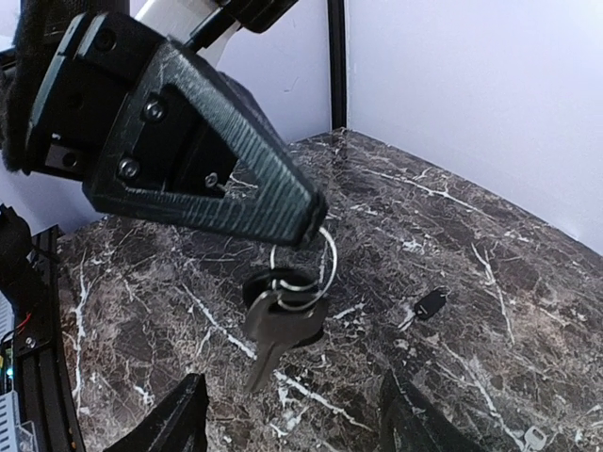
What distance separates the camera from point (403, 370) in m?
0.280

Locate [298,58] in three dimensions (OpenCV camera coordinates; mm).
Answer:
(13, -393, 686)

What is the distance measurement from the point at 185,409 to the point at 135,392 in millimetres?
266

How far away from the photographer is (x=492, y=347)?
28.3 centimetres

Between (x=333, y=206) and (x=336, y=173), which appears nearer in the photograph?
(x=333, y=206)

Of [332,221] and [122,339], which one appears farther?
[332,221]

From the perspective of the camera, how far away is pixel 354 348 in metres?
0.307

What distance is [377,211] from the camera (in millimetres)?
492

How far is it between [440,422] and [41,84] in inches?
6.31

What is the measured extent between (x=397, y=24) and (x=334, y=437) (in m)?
0.712

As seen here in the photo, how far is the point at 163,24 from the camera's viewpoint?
0.362 feet

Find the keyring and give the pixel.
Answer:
(303, 269)

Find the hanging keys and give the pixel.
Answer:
[273, 330]

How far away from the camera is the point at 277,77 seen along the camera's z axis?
682 mm

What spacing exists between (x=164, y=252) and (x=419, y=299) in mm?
350

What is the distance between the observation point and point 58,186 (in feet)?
1.648

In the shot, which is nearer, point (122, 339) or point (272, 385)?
point (272, 385)

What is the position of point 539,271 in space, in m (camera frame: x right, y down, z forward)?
(0.343, 0.062, 0.356)

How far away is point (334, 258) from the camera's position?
41.4 centimetres
